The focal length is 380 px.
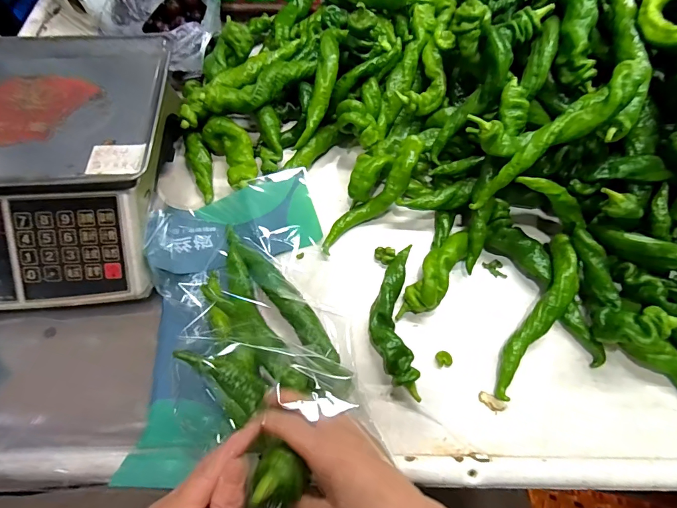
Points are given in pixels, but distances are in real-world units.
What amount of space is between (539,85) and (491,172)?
0.12 meters

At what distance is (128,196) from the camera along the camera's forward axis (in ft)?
1.39

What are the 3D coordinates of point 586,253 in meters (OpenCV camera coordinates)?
(0.285, -0.001, 0.441)

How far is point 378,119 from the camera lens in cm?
54.6

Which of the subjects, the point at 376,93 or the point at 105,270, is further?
the point at 376,93

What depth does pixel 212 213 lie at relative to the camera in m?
0.51

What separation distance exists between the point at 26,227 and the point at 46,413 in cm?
20.0

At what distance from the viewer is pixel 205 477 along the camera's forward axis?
0.784ft

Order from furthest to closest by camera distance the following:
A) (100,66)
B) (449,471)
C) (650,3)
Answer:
(100,66)
(650,3)
(449,471)

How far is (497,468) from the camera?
36.7 cm

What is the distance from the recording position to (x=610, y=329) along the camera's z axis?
402 millimetres

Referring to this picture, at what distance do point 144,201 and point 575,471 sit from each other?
527 mm

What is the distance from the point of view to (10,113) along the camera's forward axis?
17.26 inches

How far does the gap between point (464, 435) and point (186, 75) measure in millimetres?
620

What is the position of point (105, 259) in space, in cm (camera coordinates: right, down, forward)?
(-25.9, 0.6, 42.8)

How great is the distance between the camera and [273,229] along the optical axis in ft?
1.66

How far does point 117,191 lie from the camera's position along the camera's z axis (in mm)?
417

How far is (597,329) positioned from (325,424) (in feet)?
1.06

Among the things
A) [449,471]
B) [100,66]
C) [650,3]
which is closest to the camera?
[449,471]

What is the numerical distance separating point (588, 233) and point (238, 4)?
0.67 metres

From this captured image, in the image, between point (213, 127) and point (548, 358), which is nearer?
point (548, 358)

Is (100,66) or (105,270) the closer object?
(105,270)

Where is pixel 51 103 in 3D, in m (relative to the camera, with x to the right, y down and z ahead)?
(-0.339, -0.178, 0.454)
